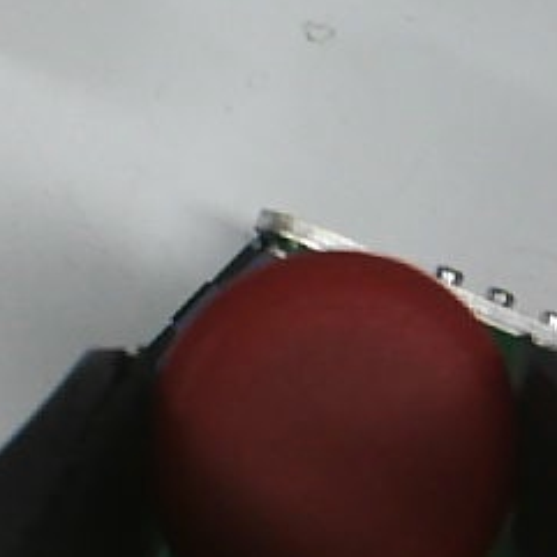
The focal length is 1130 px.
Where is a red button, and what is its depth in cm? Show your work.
Position in the image: (336, 437)
Opposite edges: (153, 444), (511, 444)
Size in the image = 511 - 153 = 358 px
True size ~ 3.6 cm
Distance from the camera = focal length * true size / size in the image = 1130 * 3.6 / 358 = 11.4 cm
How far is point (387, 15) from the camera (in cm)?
33.6
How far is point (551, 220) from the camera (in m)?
0.339
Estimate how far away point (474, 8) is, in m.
0.342
